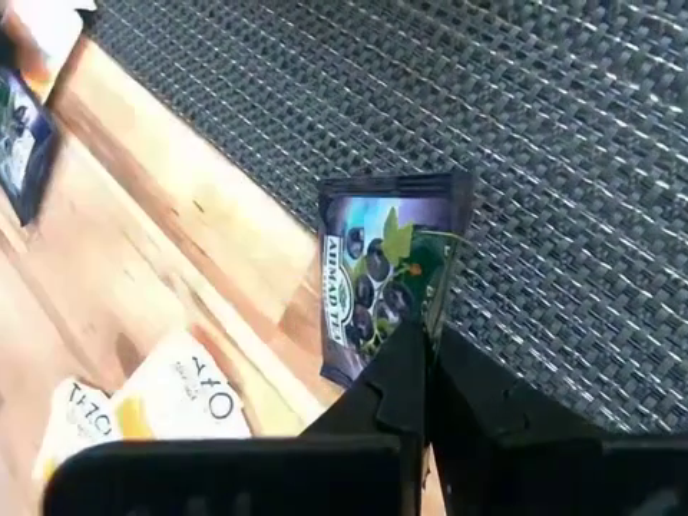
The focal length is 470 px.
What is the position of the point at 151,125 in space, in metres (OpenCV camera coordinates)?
(-0.082, -0.057, 0.206)

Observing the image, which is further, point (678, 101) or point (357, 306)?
point (357, 306)

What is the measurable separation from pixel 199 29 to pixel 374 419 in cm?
17.4

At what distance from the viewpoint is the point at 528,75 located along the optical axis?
113 mm

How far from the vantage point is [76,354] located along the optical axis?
25.7 centimetres

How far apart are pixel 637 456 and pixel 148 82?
0.221m

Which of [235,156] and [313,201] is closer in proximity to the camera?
[313,201]

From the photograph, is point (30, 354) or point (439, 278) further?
point (30, 354)

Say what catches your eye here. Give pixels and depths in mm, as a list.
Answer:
- dark blue sachet (383, 280): 138 mm
- dark ribbed mat (662, 201): 98 mm

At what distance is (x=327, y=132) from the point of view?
15.1 cm

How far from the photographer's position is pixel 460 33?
0.123 meters

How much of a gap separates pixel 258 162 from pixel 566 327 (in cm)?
11.6

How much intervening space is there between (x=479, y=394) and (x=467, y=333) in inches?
2.44

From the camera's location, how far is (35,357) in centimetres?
28.6

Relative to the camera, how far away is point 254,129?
169mm

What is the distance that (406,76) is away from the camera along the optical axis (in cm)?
13.4

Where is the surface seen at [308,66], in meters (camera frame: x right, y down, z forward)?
(-0.011, -0.064, 0.155)

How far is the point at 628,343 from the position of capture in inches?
4.09
